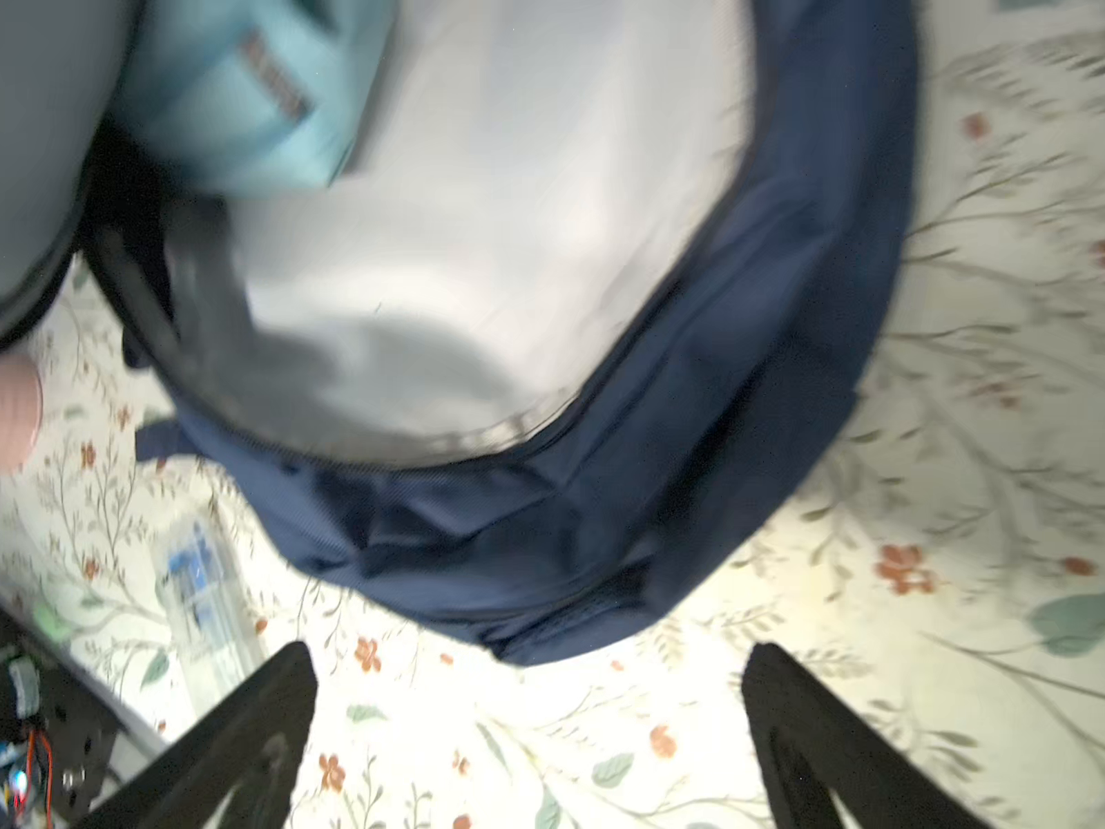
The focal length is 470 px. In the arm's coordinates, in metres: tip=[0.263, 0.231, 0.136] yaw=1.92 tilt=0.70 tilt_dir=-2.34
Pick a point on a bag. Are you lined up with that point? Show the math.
Bag: at (246, 81)
Spot straight below the gripper: (592, 601)
Error right in the picture ≈ -0.101 m
Error up in the picture ≈ 0.158 m
Picture right, in the arm's axes = (cos(yaw), sin(yaw)) = (cos(1.92), sin(1.92)) = (-0.342, 0.940)
Picture up, in the arm's axes = (-sin(yaw), cos(yaw)) = (-0.940, -0.342)
Move = error right * picture right + error up * picture up = -0.101 * (-0.342, 0.940) + 0.158 * (-0.940, -0.342) = (-0.114, -0.149) m
New position = tip + move = (0.263, 0.231) + (-0.114, -0.149) = (0.149, 0.082) m
Length of the move = sqrt((-0.114)^2 + (-0.149)^2) = 0.188 m
Lined up (within 0.02 m)? 0.188 >= 0.02, so no
